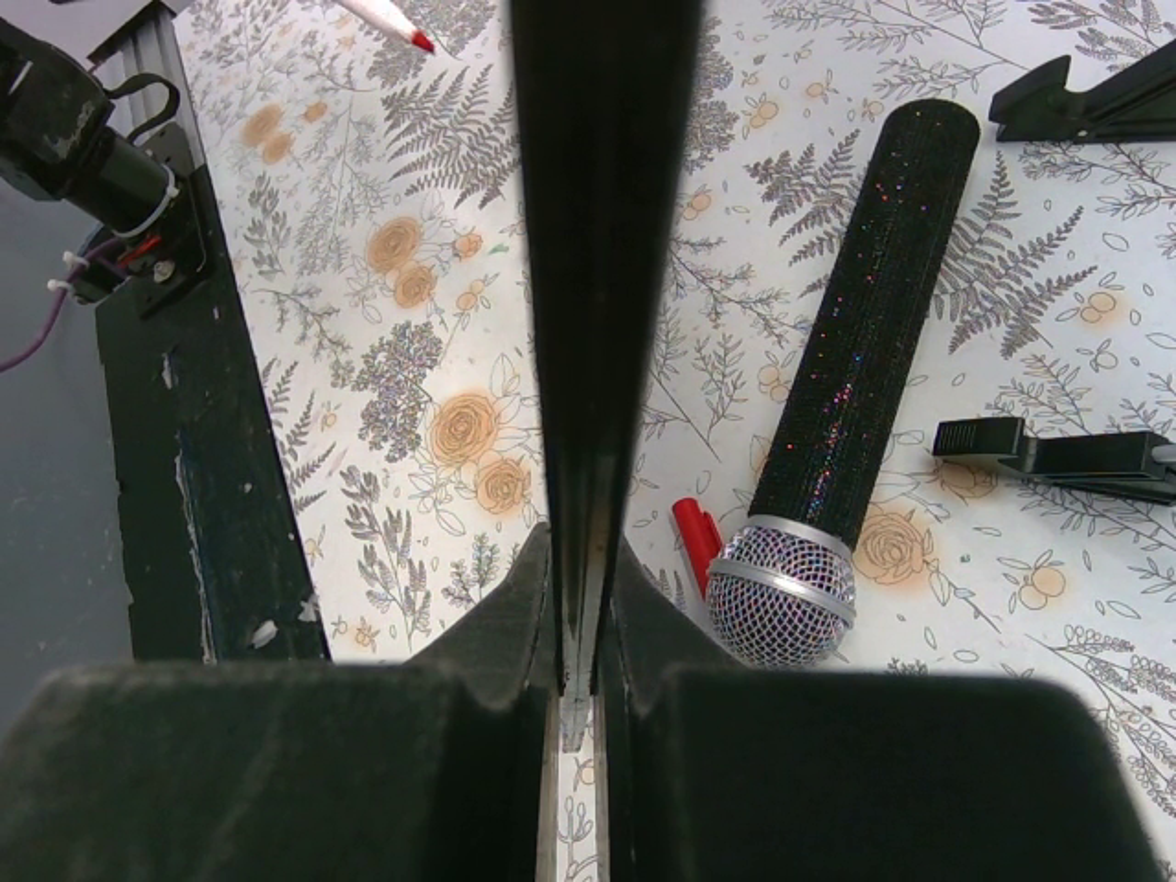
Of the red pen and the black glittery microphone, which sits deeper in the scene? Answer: red pen
